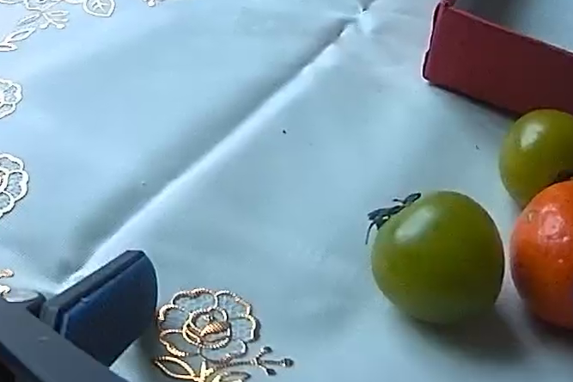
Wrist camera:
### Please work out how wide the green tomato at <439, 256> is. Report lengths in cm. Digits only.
3.4

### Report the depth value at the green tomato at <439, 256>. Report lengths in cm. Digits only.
15.2

